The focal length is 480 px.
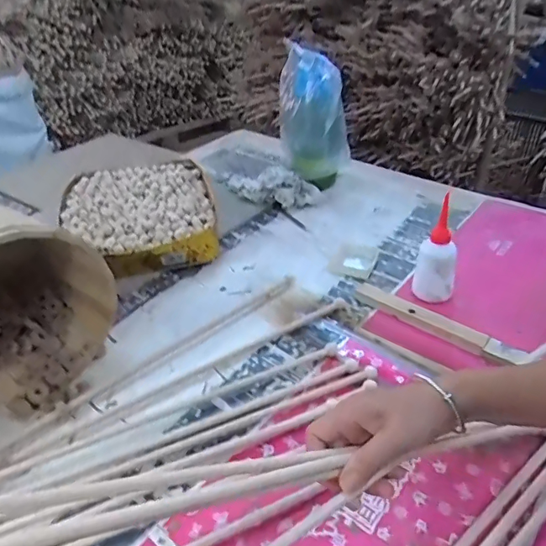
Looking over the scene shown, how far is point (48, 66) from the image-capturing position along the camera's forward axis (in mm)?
2158

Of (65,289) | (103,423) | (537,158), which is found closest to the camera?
(103,423)

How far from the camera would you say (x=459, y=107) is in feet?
4.362

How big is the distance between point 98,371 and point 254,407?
22.6 cm

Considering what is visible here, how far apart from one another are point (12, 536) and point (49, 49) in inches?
86.92

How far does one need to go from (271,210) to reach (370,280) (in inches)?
11.57

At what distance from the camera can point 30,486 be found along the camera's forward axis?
52.5cm

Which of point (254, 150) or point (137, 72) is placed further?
point (137, 72)

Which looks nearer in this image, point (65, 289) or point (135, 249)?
point (65, 289)

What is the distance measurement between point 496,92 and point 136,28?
1.838 meters

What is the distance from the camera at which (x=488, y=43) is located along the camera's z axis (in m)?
1.464

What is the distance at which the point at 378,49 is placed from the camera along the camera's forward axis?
1494 millimetres

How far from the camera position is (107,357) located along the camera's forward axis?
2.253ft

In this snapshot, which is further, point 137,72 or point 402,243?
point 137,72

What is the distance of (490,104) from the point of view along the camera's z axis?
1439mm

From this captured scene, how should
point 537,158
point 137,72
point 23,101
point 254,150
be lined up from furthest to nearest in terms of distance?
point 137,72, point 23,101, point 537,158, point 254,150

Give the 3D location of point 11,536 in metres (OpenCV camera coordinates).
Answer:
(-0.264, 0.266, 0.483)

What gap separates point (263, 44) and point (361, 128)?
23.01 inches

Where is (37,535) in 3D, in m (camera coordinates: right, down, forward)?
(-0.239, 0.266, 0.484)

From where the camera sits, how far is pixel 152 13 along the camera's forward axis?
2.450m

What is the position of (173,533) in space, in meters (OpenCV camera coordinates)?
(-0.101, 0.265, 0.485)

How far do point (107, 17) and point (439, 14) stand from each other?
63.88 inches

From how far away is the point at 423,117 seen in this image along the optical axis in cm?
141.9
